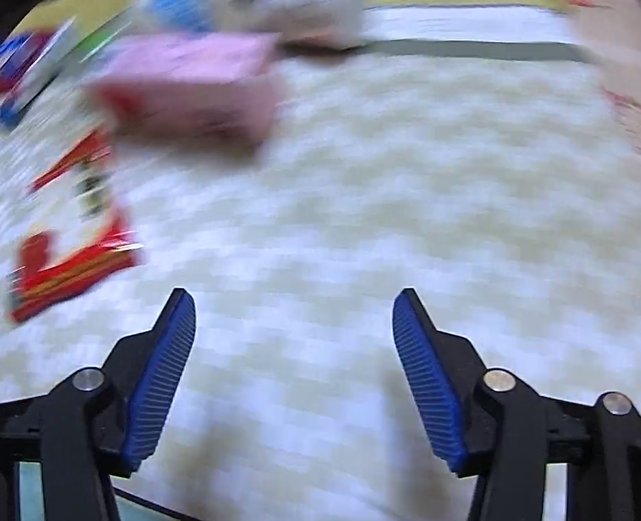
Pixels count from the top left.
Q: closer to camera: the spot at pixel (541, 417) or the spot at pixel (60, 235)?
[1] the spot at pixel (60, 235) [2] the spot at pixel (541, 417)
A: [2] the spot at pixel (541, 417)
Q: Quick one: depth of the spot at pixel (472, 101)?
[1] 22.0 centimeters [2] 36.4 centimeters
A: [1] 22.0 centimeters
Q: The spot at pixel (81, 273) is less than 11 centimeters from camera, true?
[1] Yes [2] No
A: [2] No
Q: Can you estimate how far the spot at pixel (81, 273) is from the spot at pixel (292, 8)?
[1] 2.4 centimeters [2] 4.9 centimeters [3] 20.1 centimeters [4] 9.9 centimeters
A: [3] 20.1 centimeters
Q: Please verify whether the lens is less than 10 centimeters from the spot at pixel (557, 403).
[1] Yes [2] No
A: [1] Yes
Q: So how far away from us is the spot at pixel (145, 276) in this picture?
[1] 18.8 centimeters [2] 27.7 centimeters
A: [1] 18.8 centimeters
Q: what depth is the spot at pixel (292, 8) at
[1] 66.2 centimeters [2] 23.0 centimeters [3] 13.6 centimeters [4] 39.0 centimeters
A: [2] 23.0 centimeters
Q: Distance between the spot at pixel (541, 417) and the spot at pixel (472, 101) please
[1] 19.8 centimeters [2] 40.9 centimeters [3] 4.6 centimeters [4] 9.6 centimeters
A: [1] 19.8 centimeters
